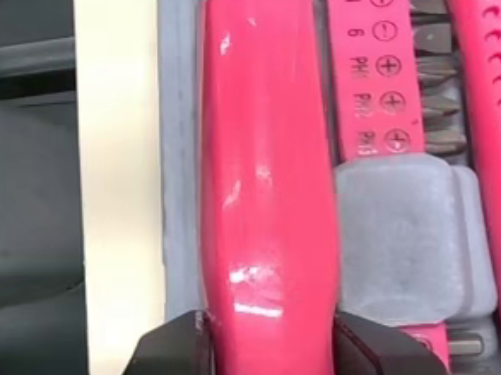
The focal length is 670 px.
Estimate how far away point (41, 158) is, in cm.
28.9
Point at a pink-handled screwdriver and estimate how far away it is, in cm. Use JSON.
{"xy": [271, 262], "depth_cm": 9.2}
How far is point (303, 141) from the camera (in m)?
0.101
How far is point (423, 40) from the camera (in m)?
0.134
